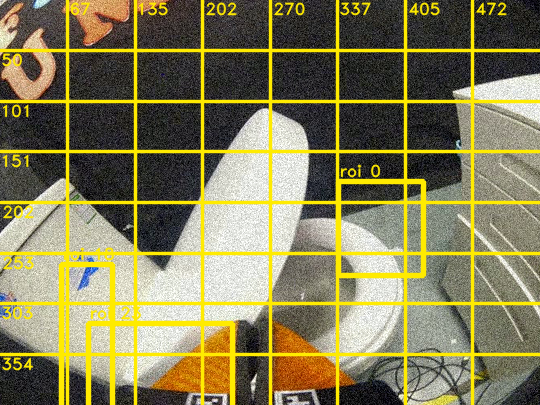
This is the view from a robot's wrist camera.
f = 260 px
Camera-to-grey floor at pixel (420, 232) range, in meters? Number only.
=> 0.890
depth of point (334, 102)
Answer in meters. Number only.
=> 0.881
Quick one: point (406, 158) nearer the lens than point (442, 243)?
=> Nope
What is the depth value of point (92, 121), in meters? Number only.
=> 0.848
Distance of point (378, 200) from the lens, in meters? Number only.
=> 1.132
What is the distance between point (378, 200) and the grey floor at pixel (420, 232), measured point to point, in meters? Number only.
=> 0.293
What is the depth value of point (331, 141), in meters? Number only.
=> 0.986
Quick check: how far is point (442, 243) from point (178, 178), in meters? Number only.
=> 1.095
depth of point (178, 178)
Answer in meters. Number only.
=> 1.068
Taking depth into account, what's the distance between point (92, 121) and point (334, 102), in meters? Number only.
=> 0.958
